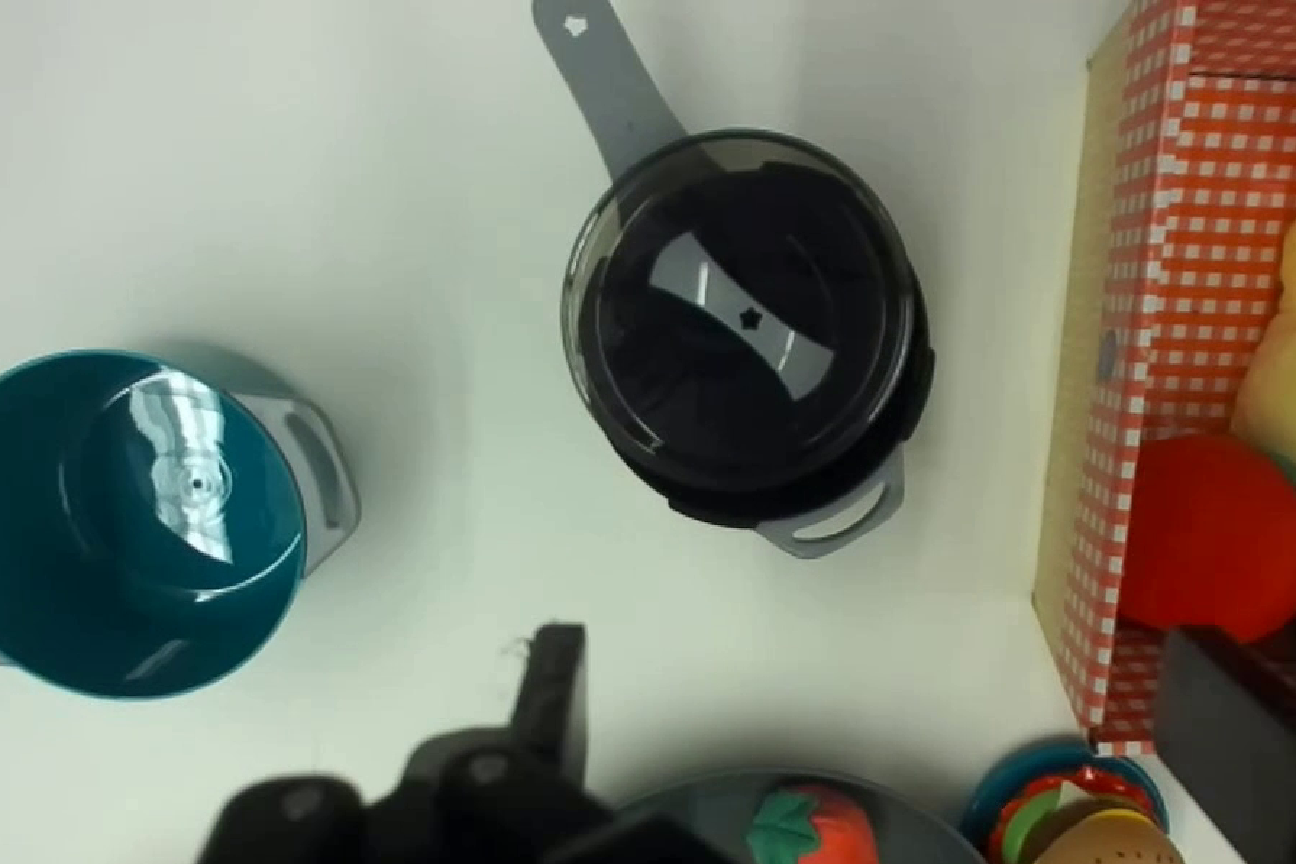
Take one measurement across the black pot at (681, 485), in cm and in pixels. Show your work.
Physical span ≈ 11.0 cm
Opposite edges: (562, 288), (910, 259)
Apparent span = √((910 − 562)² + (288 − 259)²) = 349 px
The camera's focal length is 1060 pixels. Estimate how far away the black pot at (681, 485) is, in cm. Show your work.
Distance from the camera = focal length × physical span ÷ apparent span = 1060 × 11.0 ÷ 349 = 33.4 cm
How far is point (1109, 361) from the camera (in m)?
0.368
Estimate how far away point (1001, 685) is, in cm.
46.9
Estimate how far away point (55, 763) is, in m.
0.433
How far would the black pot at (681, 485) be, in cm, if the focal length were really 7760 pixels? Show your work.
Distance from the camera = focal length × physical span ÷ apparent span = 7760 × 11.0 ÷ 349 = 244.6 cm
